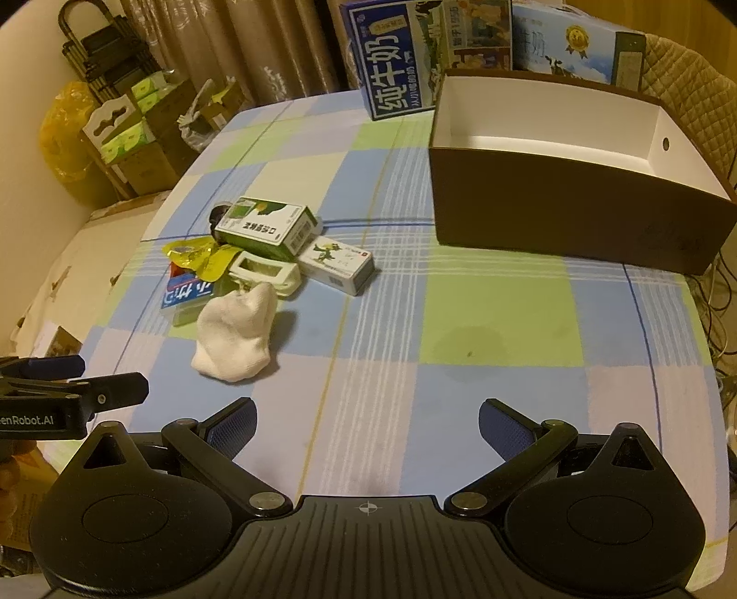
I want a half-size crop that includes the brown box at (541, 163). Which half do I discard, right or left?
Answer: left
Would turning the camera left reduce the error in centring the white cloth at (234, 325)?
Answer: yes
